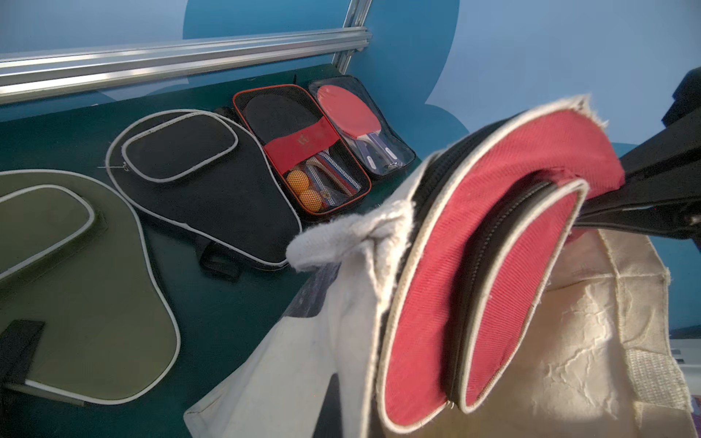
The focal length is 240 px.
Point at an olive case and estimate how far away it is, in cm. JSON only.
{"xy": [75, 284], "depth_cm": 25.0}
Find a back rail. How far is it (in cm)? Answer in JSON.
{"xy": [151, 53], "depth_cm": 35.4}
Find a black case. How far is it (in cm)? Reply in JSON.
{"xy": [212, 189], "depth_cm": 33.2}
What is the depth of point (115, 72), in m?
0.329
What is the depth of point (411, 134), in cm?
68.0
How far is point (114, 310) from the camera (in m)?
0.255
